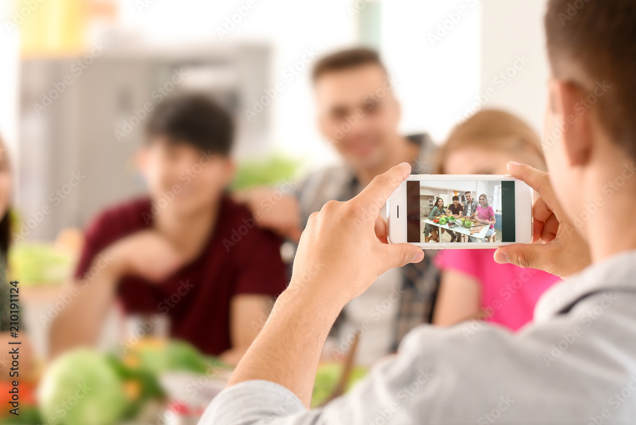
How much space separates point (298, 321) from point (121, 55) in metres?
1.45

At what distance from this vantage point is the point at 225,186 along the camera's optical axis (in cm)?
119

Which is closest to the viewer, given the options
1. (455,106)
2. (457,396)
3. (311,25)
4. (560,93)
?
(457,396)

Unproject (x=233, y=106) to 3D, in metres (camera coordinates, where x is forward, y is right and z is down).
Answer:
(1.56, -0.27, -0.34)

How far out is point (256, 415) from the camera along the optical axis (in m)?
0.29

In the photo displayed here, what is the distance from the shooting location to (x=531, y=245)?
1.48ft

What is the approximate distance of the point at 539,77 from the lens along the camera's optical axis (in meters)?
1.15

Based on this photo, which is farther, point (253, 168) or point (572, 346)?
point (253, 168)

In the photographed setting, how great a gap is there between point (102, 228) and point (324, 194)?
516 mm

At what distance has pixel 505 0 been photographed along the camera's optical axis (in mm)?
1128

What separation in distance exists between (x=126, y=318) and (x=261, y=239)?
372 mm

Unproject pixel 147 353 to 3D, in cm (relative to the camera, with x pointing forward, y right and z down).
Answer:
(78, -27, 22)

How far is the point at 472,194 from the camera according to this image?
0.47m

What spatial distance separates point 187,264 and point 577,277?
926 mm

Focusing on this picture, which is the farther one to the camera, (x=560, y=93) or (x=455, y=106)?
(x=455, y=106)

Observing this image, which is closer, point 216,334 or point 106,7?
point 216,334

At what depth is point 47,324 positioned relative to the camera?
1.14m

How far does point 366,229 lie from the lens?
1.26 feet

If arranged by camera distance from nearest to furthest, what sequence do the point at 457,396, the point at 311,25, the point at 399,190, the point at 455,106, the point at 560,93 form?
the point at 457,396, the point at 560,93, the point at 399,190, the point at 455,106, the point at 311,25

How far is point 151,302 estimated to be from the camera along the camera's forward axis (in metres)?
1.11

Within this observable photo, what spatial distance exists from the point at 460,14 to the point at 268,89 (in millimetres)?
671

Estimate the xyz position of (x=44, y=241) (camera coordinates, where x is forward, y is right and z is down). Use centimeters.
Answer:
(161, -90, 9)

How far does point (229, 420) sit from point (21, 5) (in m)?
1.26
